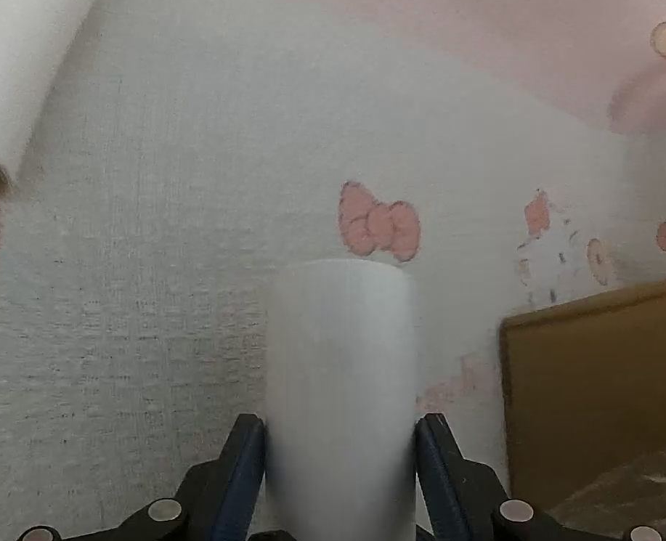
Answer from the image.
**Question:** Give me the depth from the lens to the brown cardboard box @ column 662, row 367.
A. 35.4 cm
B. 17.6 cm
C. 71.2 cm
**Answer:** B

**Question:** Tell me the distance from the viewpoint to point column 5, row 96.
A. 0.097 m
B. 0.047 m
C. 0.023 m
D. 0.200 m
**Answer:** A

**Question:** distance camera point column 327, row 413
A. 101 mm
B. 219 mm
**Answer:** A

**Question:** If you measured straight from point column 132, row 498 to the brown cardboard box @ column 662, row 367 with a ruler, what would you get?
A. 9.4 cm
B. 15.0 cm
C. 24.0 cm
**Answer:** C

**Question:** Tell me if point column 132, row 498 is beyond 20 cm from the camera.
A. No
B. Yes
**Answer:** A

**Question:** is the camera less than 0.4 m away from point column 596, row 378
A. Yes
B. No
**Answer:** A

